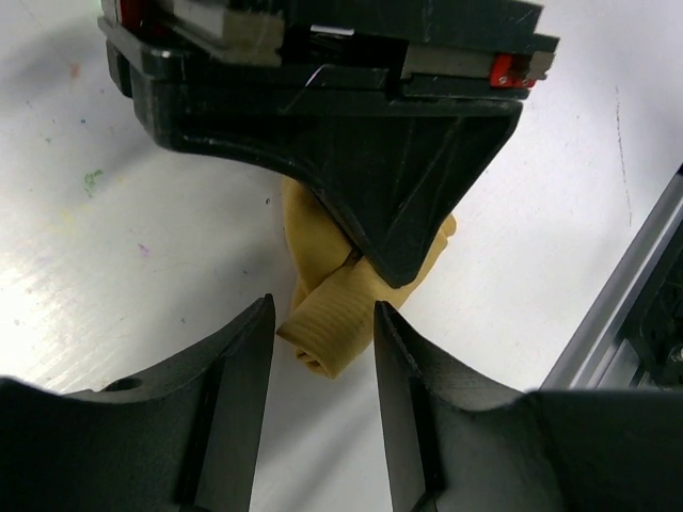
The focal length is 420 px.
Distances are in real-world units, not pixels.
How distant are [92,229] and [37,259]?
0.019m

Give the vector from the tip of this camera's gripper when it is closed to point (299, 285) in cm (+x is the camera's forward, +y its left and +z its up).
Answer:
(2.1, 1.1, 0.7)

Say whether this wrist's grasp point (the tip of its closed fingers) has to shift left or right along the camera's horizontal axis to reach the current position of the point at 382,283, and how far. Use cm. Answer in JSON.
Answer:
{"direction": "right", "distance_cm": 2.3}

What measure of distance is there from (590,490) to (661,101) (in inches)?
15.61

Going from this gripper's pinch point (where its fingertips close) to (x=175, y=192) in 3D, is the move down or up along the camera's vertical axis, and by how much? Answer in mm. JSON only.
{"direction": "up", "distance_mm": 43}

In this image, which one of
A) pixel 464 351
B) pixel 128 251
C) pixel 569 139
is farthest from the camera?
pixel 569 139

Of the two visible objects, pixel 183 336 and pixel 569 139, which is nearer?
pixel 183 336

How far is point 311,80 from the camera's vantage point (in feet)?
0.260

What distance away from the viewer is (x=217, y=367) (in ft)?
0.279

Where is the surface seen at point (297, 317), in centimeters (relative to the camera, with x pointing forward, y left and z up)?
(15.4, 1.6, -2.2)

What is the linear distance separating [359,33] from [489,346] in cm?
18.4

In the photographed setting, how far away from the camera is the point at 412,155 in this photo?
12.0 cm

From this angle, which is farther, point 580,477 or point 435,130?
point 435,130

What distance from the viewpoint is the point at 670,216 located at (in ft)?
1.004

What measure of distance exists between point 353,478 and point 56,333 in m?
0.128

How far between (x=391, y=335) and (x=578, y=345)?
194mm

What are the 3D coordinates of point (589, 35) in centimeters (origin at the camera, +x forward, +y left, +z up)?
(28.7, -17.4, 15.5)

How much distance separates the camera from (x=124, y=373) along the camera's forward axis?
14.5 centimetres

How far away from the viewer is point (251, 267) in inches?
6.61

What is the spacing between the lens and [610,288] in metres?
0.267

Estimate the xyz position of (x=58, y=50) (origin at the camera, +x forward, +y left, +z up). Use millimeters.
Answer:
(146, 99, 73)

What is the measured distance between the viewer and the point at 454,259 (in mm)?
213

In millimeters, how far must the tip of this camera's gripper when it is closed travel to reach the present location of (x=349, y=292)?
14

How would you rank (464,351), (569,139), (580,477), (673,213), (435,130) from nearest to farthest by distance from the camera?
(580,477) → (435,130) → (464,351) → (569,139) → (673,213)

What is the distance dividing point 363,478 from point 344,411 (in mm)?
31

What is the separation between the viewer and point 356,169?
4.39 inches

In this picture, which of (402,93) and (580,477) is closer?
(580,477)
